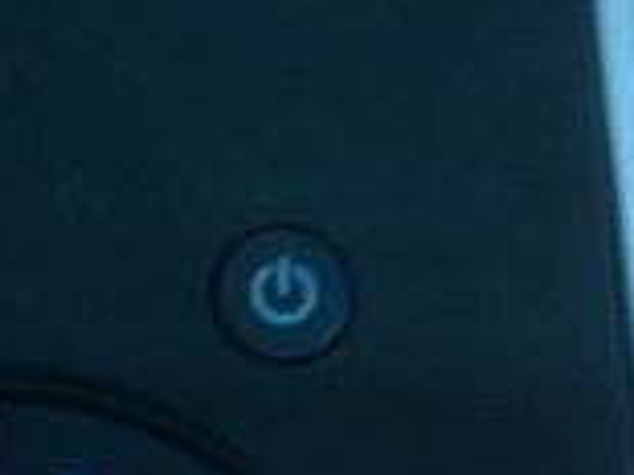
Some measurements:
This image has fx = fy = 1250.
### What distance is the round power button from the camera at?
about 4.2 inches

